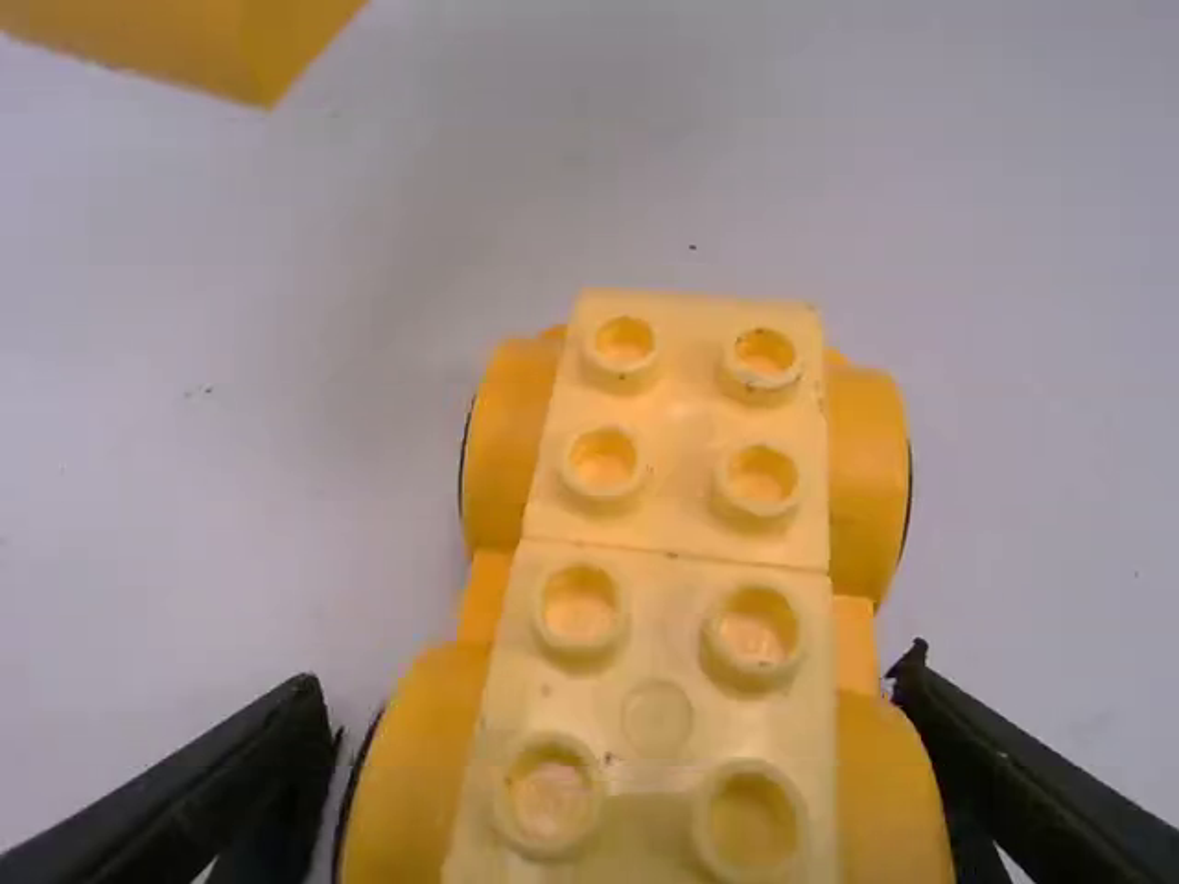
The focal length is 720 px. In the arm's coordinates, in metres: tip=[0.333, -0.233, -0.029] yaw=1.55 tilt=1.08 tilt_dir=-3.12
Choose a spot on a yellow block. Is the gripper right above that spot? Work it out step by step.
Yellow block: pixel (653, 744)
Going straight down, the gripper lands at: (608, 709)
Error right in the picture ≈ 0.006 m
Error up in the picture ≈ -0.012 m
Picture right, in the arm's axes = (cos(yaw), sin(yaw)) = (cos(1.55), sin(1.55)) = (0.021, 1.000)
Picture up, in the arm's axes = (-sin(yaw), cos(yaw)) = (-1.000, 0.021)
Move = error right * picture right + error up * picture up = 0.006 * (0.021, 1.000) + (-0.012) * (-1.000, 0.021) = (0.012, 0.006) m
Target = tip + move = (0.333, -0.233) + (0.012, 0.006) = (0.345, -0.227) m
Distance to move = sqrt(0.012^2 + 0.006^2) = 0.013 m
Lined up (within 0.02 m)? 0.013 < 0.02, so yes
